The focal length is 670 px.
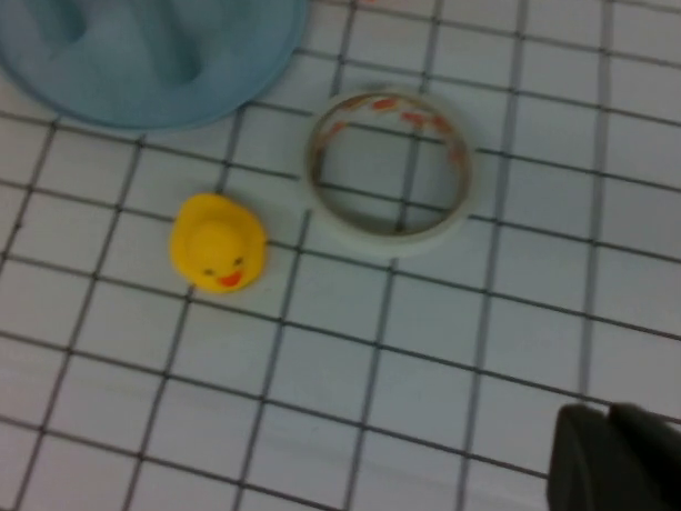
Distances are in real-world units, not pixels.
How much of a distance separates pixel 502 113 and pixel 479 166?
36mm

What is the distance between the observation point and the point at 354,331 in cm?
33.0

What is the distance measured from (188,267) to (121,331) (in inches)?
1.92

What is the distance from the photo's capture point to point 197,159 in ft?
1.189

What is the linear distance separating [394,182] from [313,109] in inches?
2.48

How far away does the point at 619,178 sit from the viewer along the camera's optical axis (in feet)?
1.193

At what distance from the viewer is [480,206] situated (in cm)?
35.6

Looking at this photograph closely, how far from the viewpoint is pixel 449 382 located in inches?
12.68

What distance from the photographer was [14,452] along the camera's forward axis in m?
0.308

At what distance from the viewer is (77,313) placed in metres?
0.331

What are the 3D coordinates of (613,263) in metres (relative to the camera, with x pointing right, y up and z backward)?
(0.138, -0.004, -0.345)

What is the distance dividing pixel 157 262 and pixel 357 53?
16.5 centimetres

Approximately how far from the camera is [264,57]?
1.260 feet

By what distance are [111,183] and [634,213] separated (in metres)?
0.274

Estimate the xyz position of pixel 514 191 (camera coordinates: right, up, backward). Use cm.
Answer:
(9.2, 3.4, -35.9)

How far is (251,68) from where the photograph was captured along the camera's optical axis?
1.252 ft

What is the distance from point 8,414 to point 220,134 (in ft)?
0.578

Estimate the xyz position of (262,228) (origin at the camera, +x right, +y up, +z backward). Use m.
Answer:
(-0.040, 0.014, -0.348)
